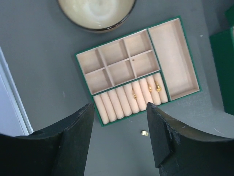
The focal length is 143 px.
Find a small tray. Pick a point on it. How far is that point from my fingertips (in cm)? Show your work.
Where the fingertips would meet: pixel (119, 106), depth ~ 14.9 cm
Small tray: pixel (190, 78), depth ~ 30.0 cm
Ahead = object depth - fingertip depth = 30.0 - 14.9 = 15.1 cm
Right of the fingertips ~ 15.0 cm
Down from the fingertips ~ -3.9 cm
Total distance = sqrt(ahead**2 + right**2 + down**2) = sqrt(15.1**2 + 15.0**2 + (-3.9)**2) = 21.6 cm
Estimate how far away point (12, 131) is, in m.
0.306
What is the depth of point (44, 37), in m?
0.287
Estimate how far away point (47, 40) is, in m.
0.288
